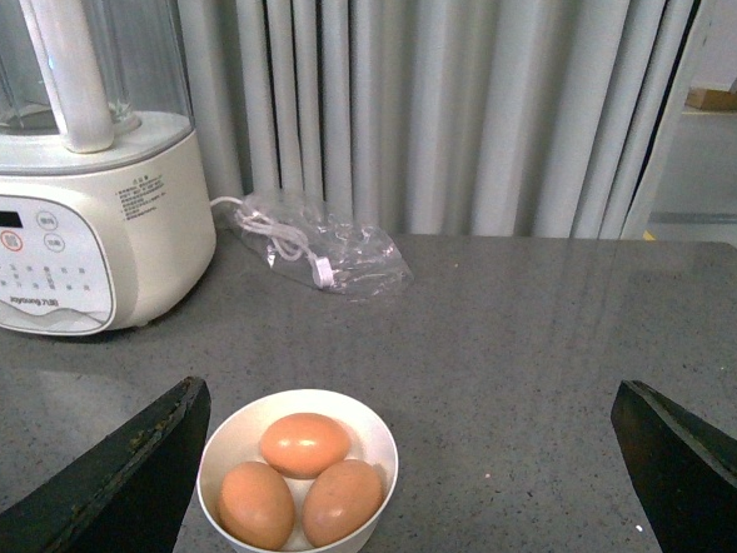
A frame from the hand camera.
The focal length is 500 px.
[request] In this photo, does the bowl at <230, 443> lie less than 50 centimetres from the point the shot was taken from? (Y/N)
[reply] Y.
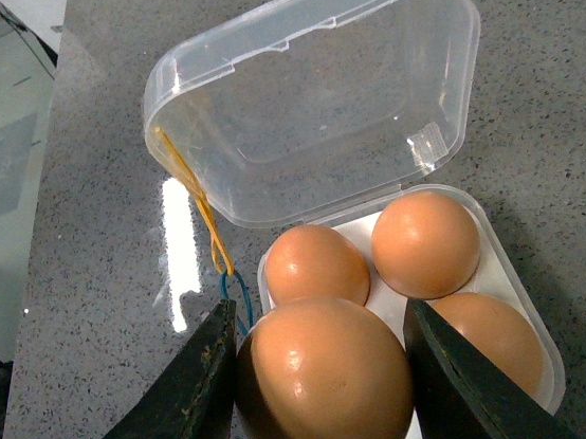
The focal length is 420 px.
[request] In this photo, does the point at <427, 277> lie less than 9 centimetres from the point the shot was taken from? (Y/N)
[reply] N.
